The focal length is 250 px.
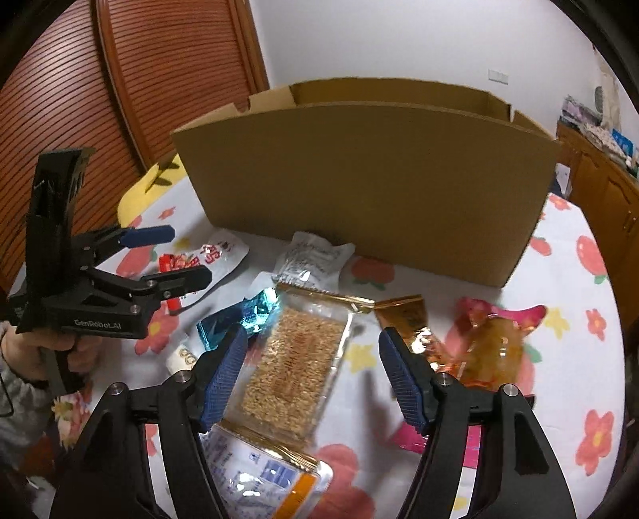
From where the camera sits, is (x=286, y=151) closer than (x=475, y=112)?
Yes

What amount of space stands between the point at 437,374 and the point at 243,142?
18.0cm

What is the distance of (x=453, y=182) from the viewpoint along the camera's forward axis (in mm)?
116

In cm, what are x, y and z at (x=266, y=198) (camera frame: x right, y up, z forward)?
(-3.8, 5.4, 19.5)

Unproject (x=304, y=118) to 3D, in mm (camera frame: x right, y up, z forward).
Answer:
(-5, 86, 126)

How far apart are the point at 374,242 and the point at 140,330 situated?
0.17 meters

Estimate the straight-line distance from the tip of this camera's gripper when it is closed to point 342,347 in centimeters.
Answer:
1.7

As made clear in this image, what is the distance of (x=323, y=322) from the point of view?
0.14 meters

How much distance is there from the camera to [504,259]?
13.2 centimetres

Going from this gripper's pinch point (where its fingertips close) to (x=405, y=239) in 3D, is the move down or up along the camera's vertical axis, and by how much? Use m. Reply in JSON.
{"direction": "up", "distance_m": 0.054}

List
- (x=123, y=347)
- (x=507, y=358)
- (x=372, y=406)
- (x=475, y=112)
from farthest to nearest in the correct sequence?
(x=475, y=112)
(x=123, y=347)
(x=372, y=406)
(x=507, y=358)

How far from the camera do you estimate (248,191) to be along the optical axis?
0.20 metres

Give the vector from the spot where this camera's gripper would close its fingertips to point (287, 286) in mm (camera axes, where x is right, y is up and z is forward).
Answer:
(-18, 23, 29)

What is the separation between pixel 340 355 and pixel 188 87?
1050 mm

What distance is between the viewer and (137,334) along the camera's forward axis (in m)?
0.10

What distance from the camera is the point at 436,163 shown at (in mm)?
112

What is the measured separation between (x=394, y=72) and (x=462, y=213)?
197.4 cm

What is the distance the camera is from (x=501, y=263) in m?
0.14

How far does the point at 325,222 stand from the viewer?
7.34 inches

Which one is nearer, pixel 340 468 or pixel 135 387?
pixel 340 468

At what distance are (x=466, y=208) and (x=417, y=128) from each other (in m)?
0.06

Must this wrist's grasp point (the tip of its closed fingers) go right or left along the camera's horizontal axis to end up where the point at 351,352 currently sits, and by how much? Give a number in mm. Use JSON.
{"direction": "right", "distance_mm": 23}

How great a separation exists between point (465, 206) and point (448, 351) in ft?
0.29

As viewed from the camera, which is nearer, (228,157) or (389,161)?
(389,161)

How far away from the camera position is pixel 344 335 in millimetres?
130

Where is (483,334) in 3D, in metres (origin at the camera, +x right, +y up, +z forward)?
(0.095, -0.039, 0.110)

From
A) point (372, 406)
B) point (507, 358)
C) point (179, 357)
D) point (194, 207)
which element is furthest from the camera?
point (194, 207)
